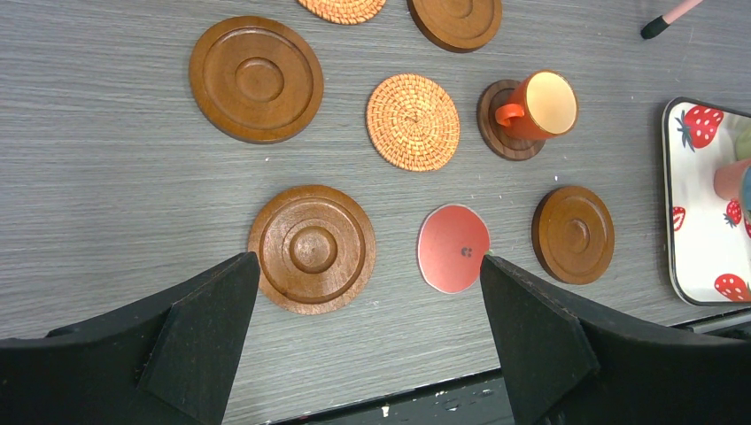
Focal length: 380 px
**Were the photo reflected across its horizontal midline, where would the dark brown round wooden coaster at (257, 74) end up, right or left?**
left

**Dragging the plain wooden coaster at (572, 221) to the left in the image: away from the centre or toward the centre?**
toward the centre

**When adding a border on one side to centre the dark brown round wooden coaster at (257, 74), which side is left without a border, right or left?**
right

